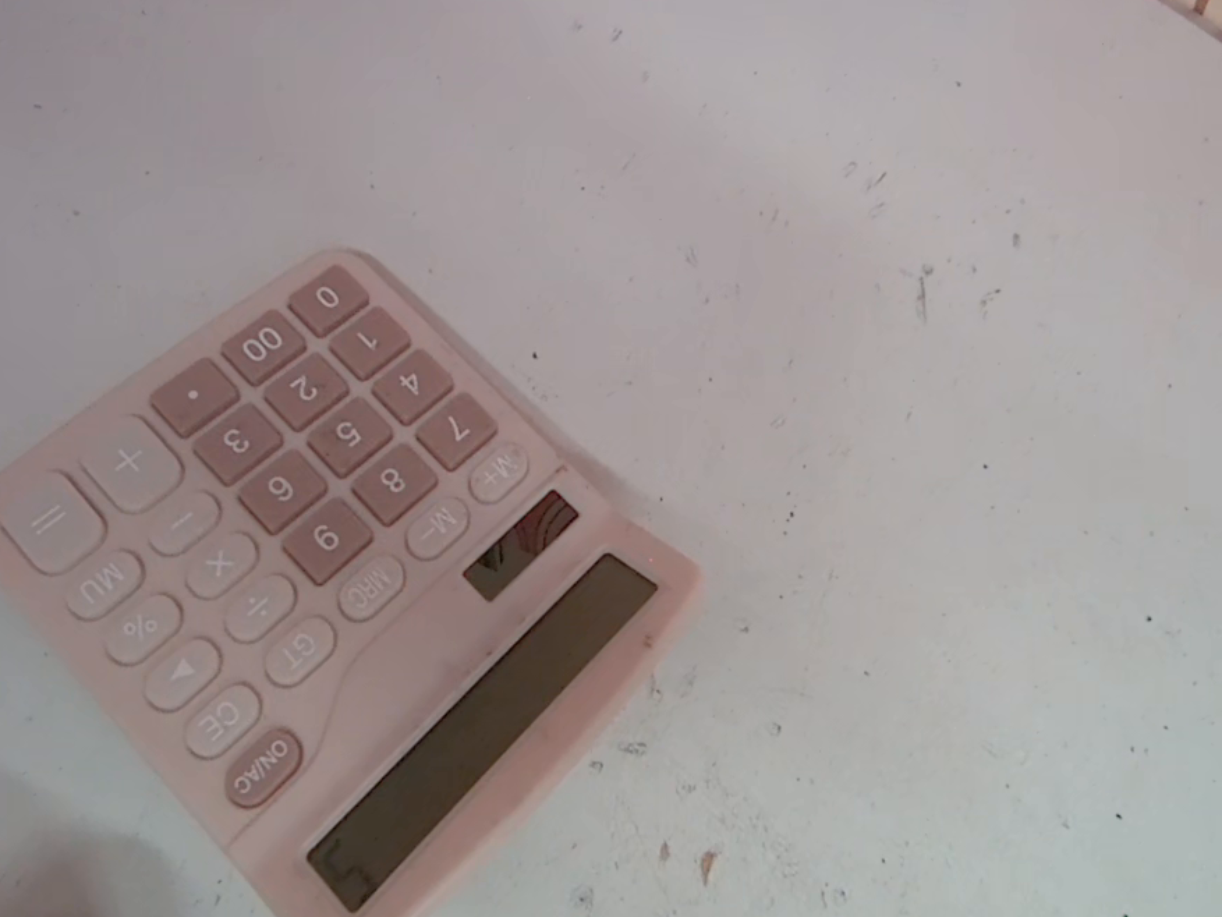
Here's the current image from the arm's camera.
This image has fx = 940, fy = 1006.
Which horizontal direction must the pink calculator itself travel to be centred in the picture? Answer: Right.
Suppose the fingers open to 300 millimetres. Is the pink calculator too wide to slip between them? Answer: No.
